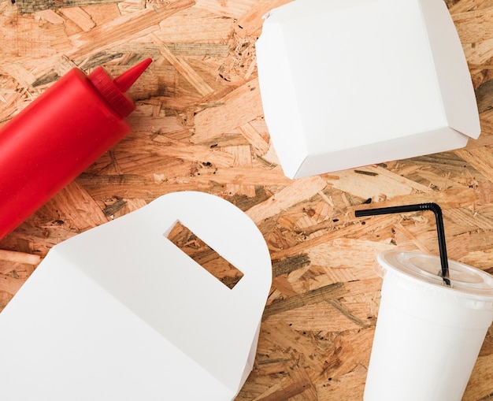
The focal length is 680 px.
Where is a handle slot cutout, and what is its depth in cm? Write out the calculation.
Position in the image: (204, 255)
Opposite edges: (171, 228), (238, 282)
Apparent size = √((238 − 171)² + (282 − 228)²) = 86 px
Actual size ≈ 6.8 cm
Depth = focal length × actual size ÷ apparent size = 680 × 6.8 ÷ 86 = 53.8 cm
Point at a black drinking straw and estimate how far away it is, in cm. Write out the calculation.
Position in the image: (417, 209)
Opposite edges: (356, 210), (446, 247)
Apparent size = √((446 − 356)² + (247 − 210)²) = 97 px
Actual size ≈ 7.1 cm
Depth = focal length × actual size ÷ apparent size = 680 × 7.1 ÷ 97 = 49.8 cm
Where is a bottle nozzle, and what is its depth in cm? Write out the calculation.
Position in the image: (118, 87)
Opposite edges: (104, 98), (151, 61)
Apparent size = √((151 − 104)² + (98 − 61)²) = 60 px
Actual size ≈ 4.3 cm
Depth = focal length × actual size ÷ apparent size = 680 × 4.3 ÷ 60 = 48.7 cm
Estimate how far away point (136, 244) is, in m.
0.497
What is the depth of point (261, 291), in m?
0.493
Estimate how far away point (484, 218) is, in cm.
52.3
